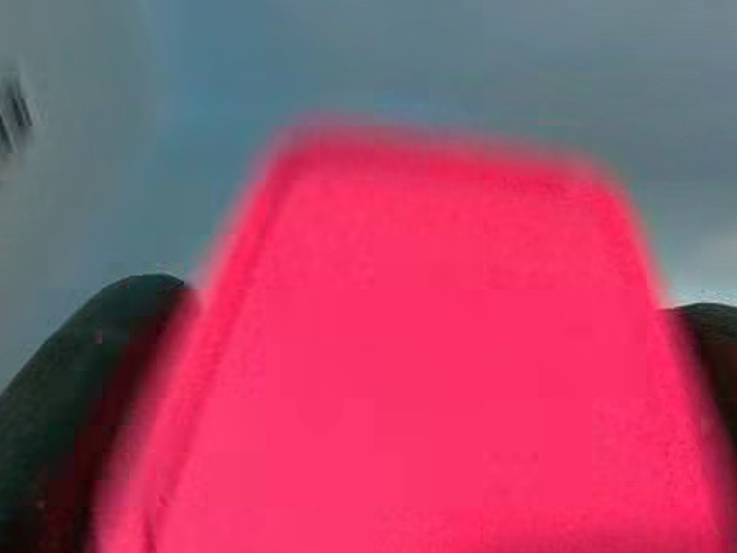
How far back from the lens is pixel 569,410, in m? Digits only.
0.073
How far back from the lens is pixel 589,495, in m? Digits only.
0.068
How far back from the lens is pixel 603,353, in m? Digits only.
0.077
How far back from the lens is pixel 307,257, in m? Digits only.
0.082
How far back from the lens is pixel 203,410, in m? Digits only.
0.072
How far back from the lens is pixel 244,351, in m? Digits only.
0.077
